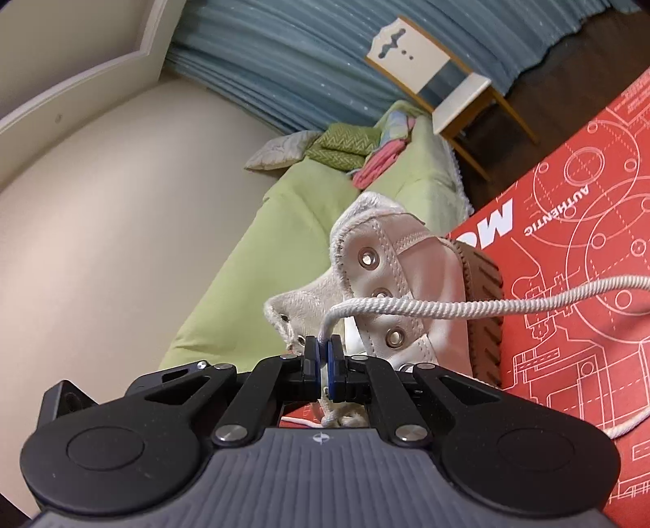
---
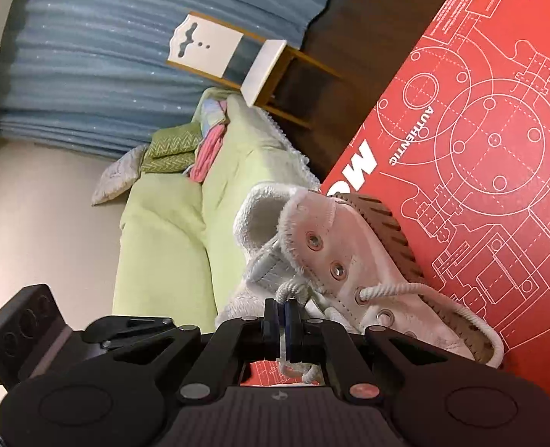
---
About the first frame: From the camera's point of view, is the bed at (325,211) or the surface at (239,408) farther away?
bed at (325,211)
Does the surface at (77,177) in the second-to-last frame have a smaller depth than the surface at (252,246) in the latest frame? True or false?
False.
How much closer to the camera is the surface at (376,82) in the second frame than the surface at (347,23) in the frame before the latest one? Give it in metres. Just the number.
0.38
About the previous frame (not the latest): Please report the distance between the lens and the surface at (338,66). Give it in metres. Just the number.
1.81
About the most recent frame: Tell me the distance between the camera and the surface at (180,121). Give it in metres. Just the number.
2.19
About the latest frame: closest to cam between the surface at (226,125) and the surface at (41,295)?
surface at (41,295)
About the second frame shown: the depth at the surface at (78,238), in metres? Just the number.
1.51
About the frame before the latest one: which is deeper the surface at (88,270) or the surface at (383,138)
surface at (383,138)
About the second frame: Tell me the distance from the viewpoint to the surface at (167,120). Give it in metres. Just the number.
2.15
